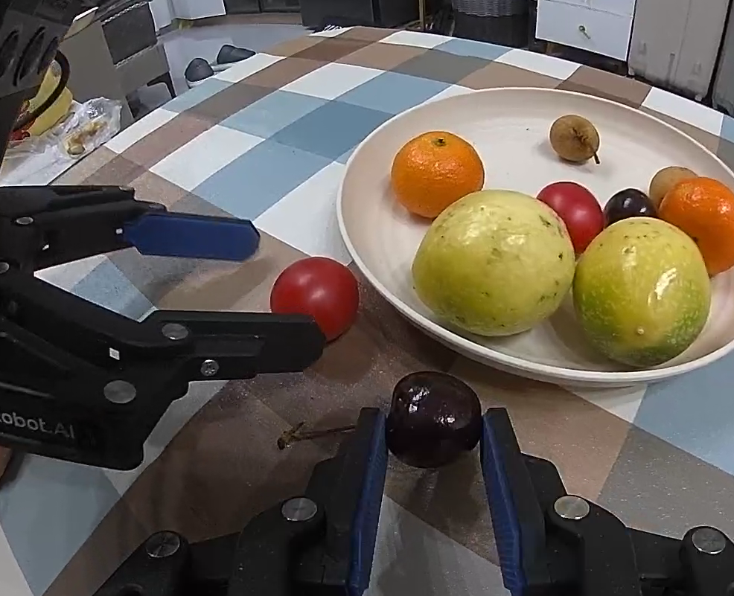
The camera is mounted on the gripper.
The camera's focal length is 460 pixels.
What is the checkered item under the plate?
A tablecloth
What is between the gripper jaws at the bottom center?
A dark cherry
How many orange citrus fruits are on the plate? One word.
Two
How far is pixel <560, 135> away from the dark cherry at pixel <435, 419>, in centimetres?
That's roughly 20 cm.
